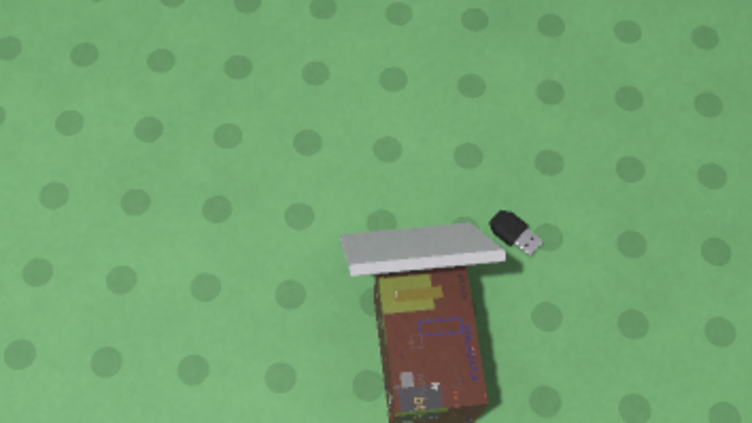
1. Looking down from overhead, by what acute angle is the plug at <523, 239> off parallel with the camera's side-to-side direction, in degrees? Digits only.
41
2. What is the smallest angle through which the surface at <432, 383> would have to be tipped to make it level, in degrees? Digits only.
0
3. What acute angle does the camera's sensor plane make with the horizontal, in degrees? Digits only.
24
